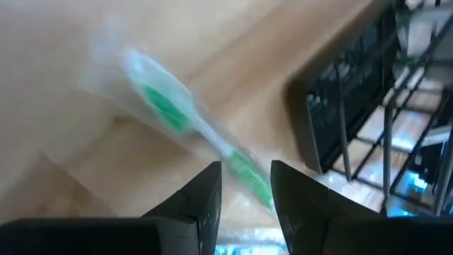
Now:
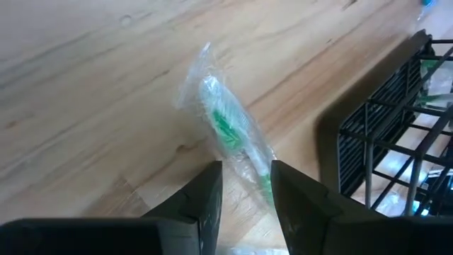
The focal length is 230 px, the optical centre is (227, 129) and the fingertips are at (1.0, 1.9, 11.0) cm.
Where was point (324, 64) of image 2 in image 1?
[283, 20]
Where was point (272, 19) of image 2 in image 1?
out of view
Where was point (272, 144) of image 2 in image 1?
[232, 114]
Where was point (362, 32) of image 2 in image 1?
out of view
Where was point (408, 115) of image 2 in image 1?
[388, 79]
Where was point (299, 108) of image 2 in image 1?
[260, 72]
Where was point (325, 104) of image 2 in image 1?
[292, 66]
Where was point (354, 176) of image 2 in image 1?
[335, 145]
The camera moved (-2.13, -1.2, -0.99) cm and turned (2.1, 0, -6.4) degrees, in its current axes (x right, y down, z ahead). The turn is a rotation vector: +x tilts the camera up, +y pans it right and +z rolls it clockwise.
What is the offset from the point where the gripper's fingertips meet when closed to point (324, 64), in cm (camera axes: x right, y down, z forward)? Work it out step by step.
Match in image 1: (283, 20)
Lens distortion: small
With the camera's turn undone = (283, 20) rotated by (-2.1, 0, 6.4) degrees = (293, 37)
Shift in x = 293 − 324 = -31 px
Pixels from centre = 293 − 227 = 66 px
Depth = (focal length × move right − pixels from centre × move ahead) / shift = (230 × (-2.13) − 66 × (-0.99)) / (-31) = (-489.9 − (-65.34)) / (-31) = -424.56 / (-31) = 13.7 cm
Right of the camera = (x − centre x) × depth / focal length = (324 − 227) × 13.7 / 230 = 5.8 cm
Down from the camera = (y − centre y) × depth / focal length = (64 − 129) × 13.7 / 230 = -3.9 cm
From the fingertips = (right, down, depth) − fingertips = (5.8, -3.9, 13.7) − (1.0, 1.9, 11.0) = (4.8, -5.8, 2.7) cm
Would closing now pinch that exact spot? no
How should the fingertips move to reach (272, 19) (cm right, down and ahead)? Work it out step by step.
Match in image 1: out of view, so can't triangulate
Depth ≈ 10.4 cm
Right of the camera = (x − centre x) × depth / focal length = (272 − 227) × 10.4 / 230 = 2.0 cm
Down from the camera = (y − centre y) × depth / focal length = (19 − 129) × 10.4 / 230 = -5.0 cm
From the fingertips = (right, down, depth) − fingertips = (2.0, -5.0, 10.4) − (1.0, 1.9, 11.0) = (1.0, -6.9, -0.6) cm
Would closing now pinch that exact spot? no
